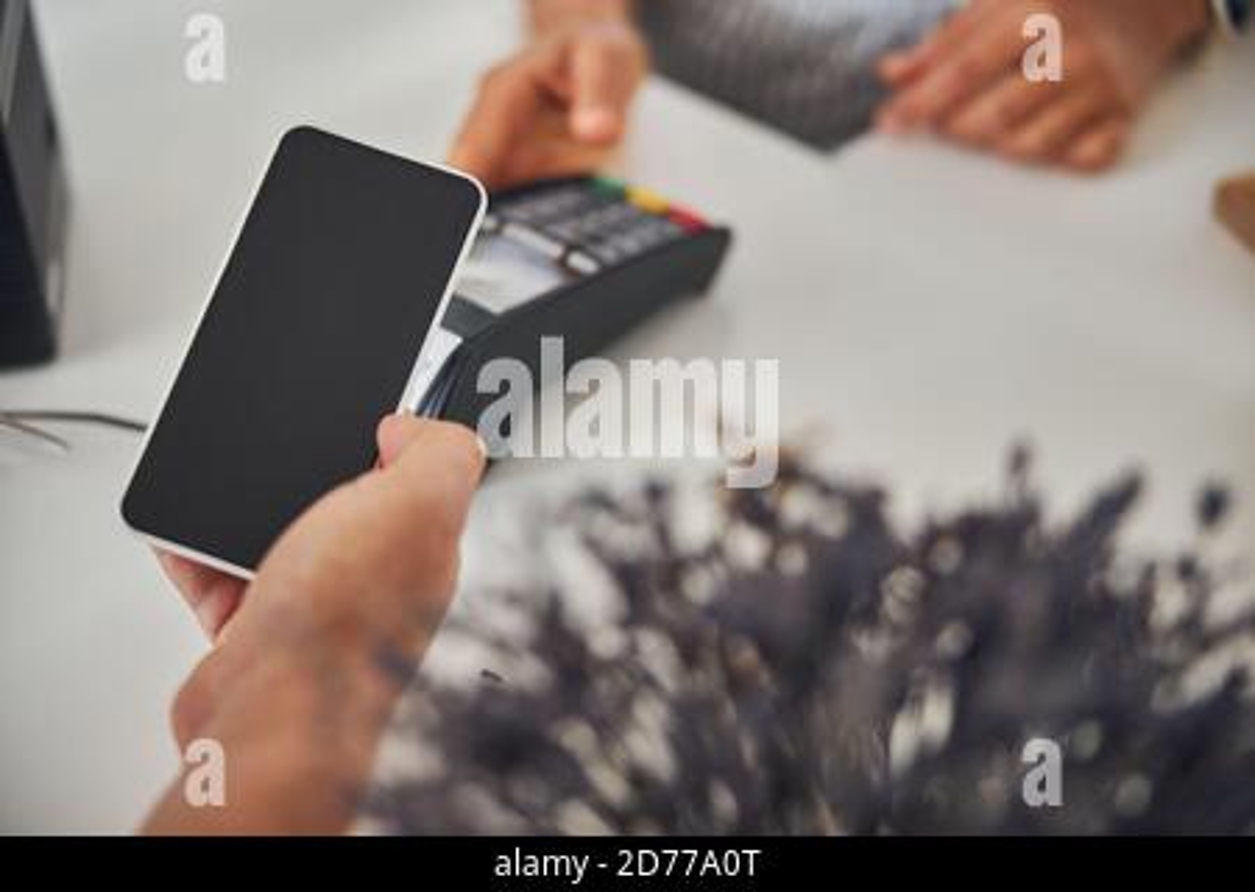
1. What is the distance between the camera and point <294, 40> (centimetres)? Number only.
95.0
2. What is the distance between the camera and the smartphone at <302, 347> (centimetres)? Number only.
73.8
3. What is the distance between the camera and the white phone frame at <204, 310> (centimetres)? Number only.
74.3
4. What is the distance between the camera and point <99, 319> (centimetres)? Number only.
85.0
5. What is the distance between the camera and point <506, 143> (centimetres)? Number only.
89.9
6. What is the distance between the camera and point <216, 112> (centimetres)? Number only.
92.1
